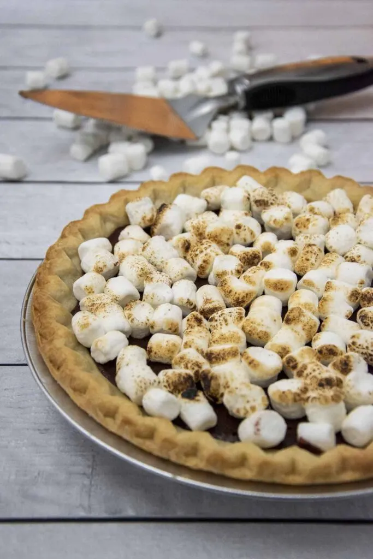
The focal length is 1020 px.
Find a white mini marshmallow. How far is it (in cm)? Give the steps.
Position in the image: (262, 428)
Opposite edges: (237, 432), (286, 427)
Span in pixels = sqrt((286 - 237)^2 + (432 - 427)^2) = 49 px
Real span ≈ 1.6 cm
Depth = focal length * real span / span in pixels = 1020 * 1.6 / 49 = 33.3 cm
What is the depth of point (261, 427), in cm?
32.8
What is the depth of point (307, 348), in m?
0.352
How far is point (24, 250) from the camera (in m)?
0.467
